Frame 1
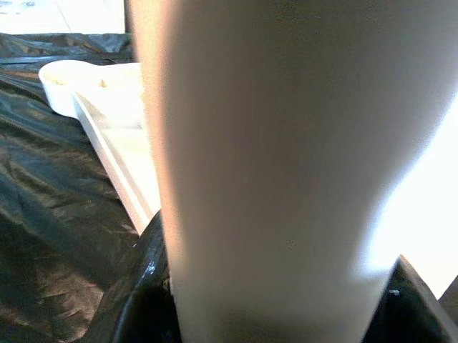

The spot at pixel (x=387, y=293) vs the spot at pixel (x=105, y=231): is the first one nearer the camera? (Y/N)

Y.

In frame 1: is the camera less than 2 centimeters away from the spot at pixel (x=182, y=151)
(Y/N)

N.

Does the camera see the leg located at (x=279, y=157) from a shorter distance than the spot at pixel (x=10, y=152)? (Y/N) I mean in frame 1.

Y.

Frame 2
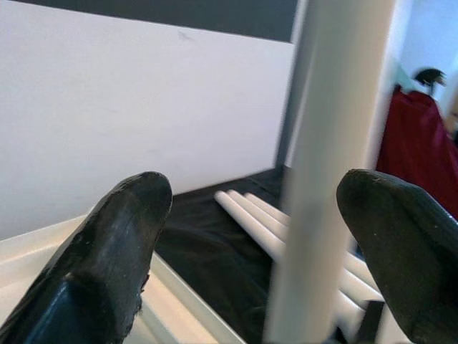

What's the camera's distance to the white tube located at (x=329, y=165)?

10.7 centimeters.

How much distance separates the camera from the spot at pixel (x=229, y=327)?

33.7 centimeters.

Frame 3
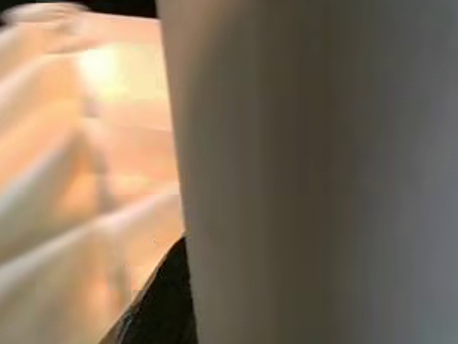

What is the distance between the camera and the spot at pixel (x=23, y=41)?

44.2 centimeters.

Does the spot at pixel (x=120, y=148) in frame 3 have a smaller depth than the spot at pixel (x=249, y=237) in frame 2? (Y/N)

Y.

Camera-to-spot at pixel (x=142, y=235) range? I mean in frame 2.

7.6 centimeters.

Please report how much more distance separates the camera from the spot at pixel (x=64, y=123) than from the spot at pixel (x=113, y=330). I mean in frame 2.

43.9 centimeters.

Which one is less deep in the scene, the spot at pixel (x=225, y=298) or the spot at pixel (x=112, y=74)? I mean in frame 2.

The spot at pixel (x=225, y=298).

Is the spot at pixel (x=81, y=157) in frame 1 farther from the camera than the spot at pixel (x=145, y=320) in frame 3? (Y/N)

Y.

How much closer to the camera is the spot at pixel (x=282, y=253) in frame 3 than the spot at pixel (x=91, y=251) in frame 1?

12.7 centimeters.

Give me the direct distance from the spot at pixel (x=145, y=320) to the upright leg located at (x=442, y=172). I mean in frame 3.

3.8 centimeters.

